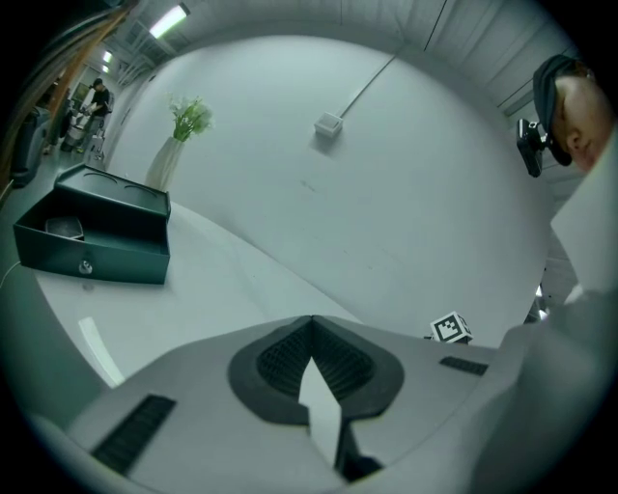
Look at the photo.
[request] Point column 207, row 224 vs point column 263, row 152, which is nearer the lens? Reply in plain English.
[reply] Point column 207, row 224, I think.
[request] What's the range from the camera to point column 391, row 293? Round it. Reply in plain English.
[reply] The depth is 52cm.
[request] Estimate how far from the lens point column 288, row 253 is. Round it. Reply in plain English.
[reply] About 56cm.
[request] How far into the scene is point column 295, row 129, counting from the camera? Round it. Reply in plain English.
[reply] Somewhere near 53cm.
